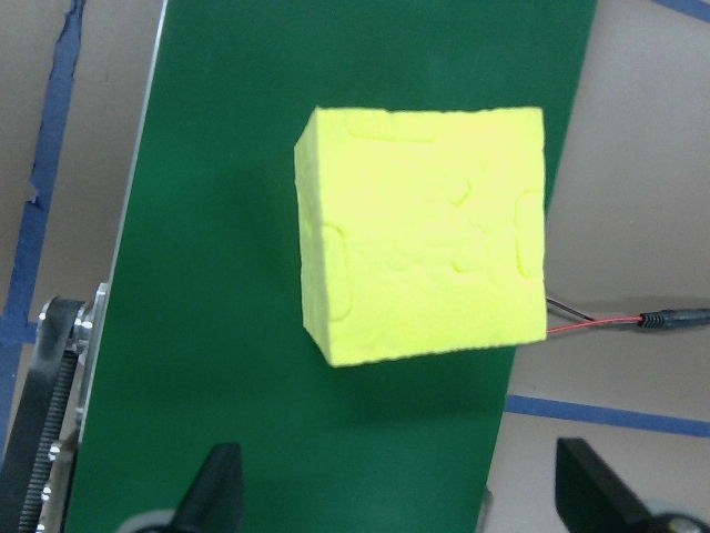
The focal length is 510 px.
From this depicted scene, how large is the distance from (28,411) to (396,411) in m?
0.132

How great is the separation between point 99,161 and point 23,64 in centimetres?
5.0

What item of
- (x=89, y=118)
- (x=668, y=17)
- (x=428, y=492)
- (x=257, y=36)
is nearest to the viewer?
(x=257, y=36)

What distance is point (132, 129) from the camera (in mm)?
229

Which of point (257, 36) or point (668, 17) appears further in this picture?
point (668, 17)

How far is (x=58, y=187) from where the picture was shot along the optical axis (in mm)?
224

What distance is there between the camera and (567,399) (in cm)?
28.1

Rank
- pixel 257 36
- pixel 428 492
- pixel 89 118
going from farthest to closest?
pixel 89 118
pixel 428 492
pixel 257 36

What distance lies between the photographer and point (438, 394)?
0.191 meters

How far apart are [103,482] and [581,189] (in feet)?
0.832

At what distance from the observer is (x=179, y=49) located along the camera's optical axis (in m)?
0.162

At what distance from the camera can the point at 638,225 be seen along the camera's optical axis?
28.1cm

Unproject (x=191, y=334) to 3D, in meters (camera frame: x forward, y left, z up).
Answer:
(0.171, 0.056, -0.023)

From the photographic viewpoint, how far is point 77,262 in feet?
0.749

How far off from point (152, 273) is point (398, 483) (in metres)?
0.116

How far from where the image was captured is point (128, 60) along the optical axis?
0.226m

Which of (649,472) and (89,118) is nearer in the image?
(89,118)

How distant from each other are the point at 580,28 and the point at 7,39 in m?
0.233

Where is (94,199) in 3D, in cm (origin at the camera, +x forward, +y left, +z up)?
(22.8, 11.8, 3.0)

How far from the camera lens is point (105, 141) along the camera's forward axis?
0.744 feet

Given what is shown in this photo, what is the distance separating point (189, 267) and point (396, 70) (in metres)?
0.097

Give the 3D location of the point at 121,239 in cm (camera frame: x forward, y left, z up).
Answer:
(16.3, 7.6, 0.8)

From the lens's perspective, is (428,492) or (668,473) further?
(668,473)
